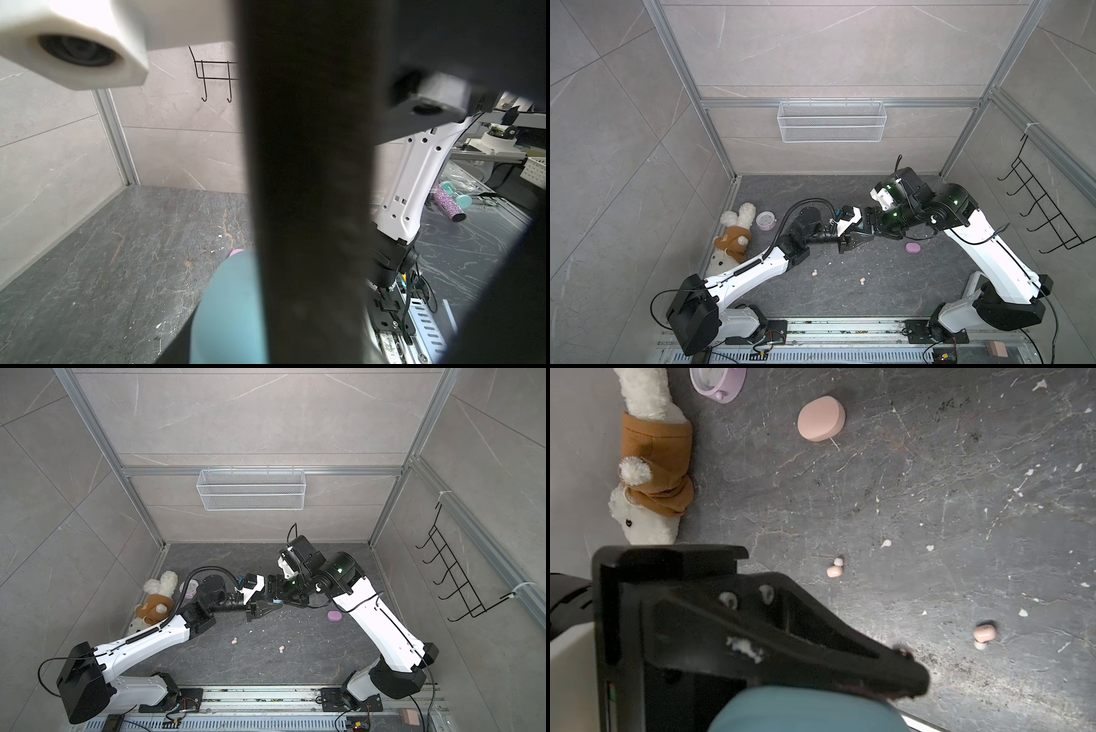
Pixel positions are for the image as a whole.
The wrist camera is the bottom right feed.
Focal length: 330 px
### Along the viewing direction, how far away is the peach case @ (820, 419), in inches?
15.9 inches.

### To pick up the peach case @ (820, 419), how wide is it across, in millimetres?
62 millimetres.

